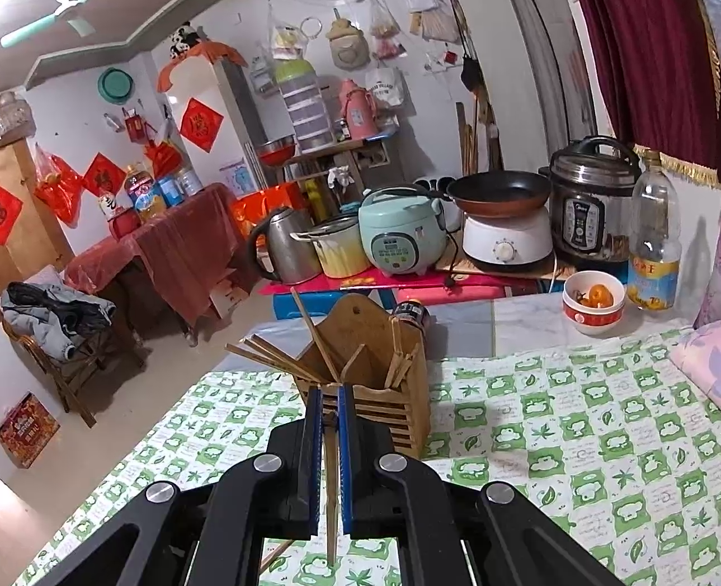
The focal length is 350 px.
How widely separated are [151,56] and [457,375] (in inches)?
130.79

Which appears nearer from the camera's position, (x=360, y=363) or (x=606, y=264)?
(x=360, y=363)

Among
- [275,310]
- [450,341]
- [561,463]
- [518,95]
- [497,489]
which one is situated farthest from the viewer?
[518,95]

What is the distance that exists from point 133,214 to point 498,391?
1.732 m

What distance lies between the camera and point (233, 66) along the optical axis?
1.955m

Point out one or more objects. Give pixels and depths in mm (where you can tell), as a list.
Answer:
- steel kettle [283,249]: 981 mm
- holder [370,387]
- mint-green rice cooker [403,235]: 784 mm

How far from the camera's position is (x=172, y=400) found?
1.433m

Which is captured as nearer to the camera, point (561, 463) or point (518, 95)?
point (561, 463)

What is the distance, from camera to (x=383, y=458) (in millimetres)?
79

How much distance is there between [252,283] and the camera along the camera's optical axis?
2265mm

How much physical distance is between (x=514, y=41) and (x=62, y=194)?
299.8 cm

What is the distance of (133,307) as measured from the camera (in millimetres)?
2033

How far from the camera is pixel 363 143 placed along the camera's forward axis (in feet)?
5.933

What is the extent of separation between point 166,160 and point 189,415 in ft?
8.323

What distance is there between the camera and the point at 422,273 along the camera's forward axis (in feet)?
2.801

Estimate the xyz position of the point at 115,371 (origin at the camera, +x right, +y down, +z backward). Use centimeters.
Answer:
(-160.1, 50.6, -180.5)

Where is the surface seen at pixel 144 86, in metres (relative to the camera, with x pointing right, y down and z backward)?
(-1.826, -1.846, -2.163)

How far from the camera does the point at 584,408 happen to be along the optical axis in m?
0.363
